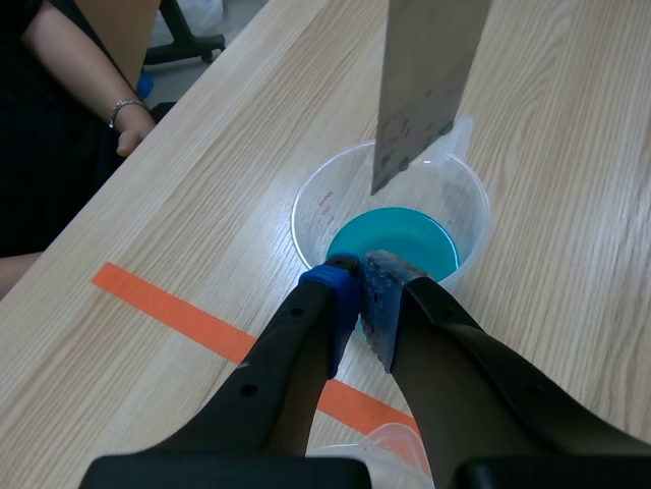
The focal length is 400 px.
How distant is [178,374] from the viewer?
0.261 meters

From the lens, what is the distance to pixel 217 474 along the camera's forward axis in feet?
0.134

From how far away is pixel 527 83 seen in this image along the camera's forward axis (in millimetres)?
337

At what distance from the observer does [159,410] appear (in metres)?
0.252

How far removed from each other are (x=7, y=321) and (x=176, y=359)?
0.152m

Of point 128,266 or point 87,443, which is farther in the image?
point 128,266

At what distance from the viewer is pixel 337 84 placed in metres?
0.375

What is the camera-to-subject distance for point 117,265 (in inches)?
12.33

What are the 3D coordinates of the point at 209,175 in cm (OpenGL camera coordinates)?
(-10.3, 6.6, -34.5)

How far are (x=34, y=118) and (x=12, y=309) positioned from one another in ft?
0.947

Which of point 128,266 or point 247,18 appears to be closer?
point 128,266

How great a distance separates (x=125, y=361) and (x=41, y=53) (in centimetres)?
52.3

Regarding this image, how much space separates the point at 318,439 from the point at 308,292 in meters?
0.169

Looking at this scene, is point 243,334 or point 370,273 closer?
point 370,273

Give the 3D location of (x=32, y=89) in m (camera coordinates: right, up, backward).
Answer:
(-0.371, 0.204, -0.495)

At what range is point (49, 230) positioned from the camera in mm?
491

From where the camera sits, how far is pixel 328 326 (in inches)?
3.54

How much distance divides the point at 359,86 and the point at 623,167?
221 mm

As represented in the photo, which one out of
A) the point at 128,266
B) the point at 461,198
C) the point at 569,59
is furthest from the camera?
the point at 569,59

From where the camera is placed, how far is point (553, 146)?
301mm

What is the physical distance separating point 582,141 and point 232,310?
0.287m

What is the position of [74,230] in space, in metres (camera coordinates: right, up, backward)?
(-0.217, 0.018, -0.340)

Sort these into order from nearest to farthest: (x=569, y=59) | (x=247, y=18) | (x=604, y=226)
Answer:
1. (x=604, y=226)
2. (x=569, y=59)
3. (x=247, y=18)
